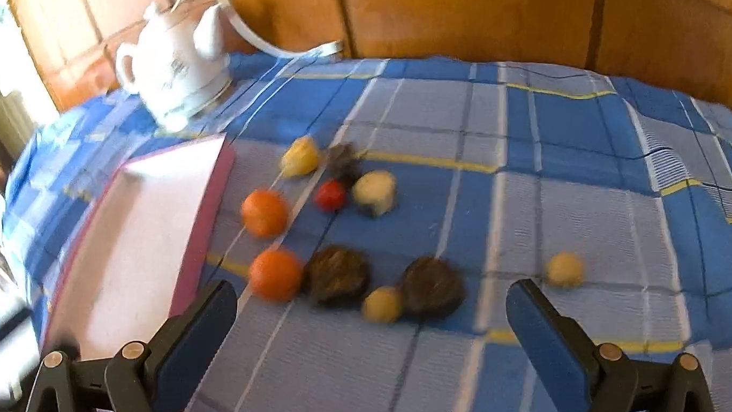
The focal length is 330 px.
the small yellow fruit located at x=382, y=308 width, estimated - 2.5 cm
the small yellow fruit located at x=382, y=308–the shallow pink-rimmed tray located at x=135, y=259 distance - 26.2 cm
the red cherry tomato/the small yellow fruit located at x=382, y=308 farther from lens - The red cherry tomato
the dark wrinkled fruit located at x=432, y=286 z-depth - 20.2 cm
